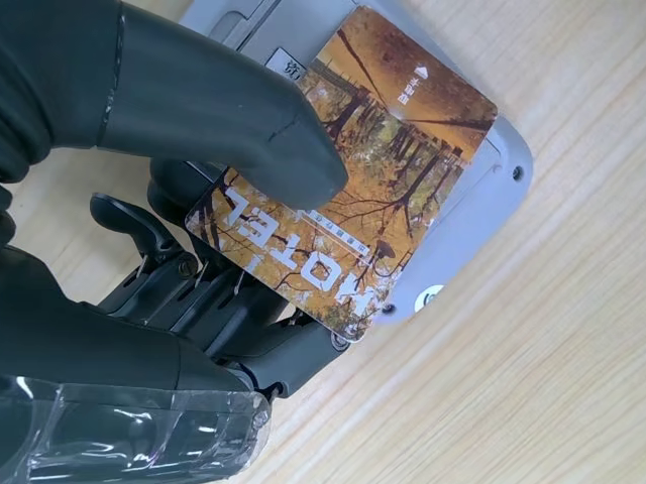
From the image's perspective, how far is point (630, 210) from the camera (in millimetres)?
194

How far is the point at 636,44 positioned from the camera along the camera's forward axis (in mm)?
176

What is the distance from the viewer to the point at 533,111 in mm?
181

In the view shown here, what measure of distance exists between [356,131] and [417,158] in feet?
0.070

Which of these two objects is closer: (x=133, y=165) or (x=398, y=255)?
(x=398, y=255)

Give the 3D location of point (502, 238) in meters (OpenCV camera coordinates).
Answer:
(0.079, -0.002, 0.194)

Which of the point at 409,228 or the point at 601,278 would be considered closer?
the point at 409,228

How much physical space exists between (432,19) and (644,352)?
0.613 feet

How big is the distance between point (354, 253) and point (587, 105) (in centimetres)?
12.5

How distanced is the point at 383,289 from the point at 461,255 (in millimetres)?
48

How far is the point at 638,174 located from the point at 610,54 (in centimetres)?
5.3

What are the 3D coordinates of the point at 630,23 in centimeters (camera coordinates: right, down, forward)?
(12.2, -8.7, 17.4)

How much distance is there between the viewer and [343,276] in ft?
0.446

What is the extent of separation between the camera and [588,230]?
7.68 inches

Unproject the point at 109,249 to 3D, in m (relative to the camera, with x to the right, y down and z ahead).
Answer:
(-0.100, 0.004, 0.200)

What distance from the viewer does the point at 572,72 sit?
178 mm

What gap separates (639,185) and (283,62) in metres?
0.161

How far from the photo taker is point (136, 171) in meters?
0.191

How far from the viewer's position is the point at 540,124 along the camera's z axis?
0.597 ft

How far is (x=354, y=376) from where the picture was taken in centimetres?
20.6

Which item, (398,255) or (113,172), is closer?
(398,255)
